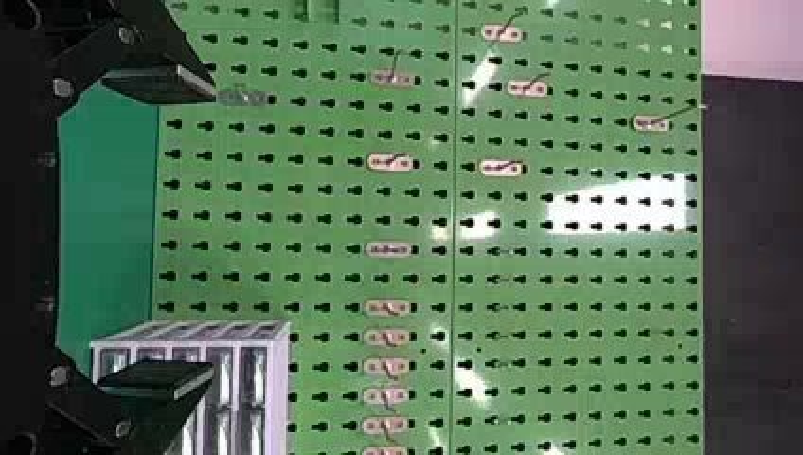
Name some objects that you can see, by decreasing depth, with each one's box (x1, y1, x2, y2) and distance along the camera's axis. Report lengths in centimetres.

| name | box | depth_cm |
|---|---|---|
| green pegboard | [153, 0, 703, 455] | 70.8 |
| metal pegboard hook | [218, 83, 271, 106] | 66.1 |
| clear plastic drawer cabinet | [91, 320, 290, 455] | 51.0 |

